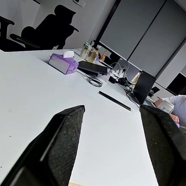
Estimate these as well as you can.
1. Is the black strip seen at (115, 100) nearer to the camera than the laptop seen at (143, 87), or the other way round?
The black strip
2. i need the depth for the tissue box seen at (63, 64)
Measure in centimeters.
53.0 cm
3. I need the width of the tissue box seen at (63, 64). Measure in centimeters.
9.2 cm
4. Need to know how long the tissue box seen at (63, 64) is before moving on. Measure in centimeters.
13.1 cm
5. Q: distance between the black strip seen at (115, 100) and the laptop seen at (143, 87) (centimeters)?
39.4 cm
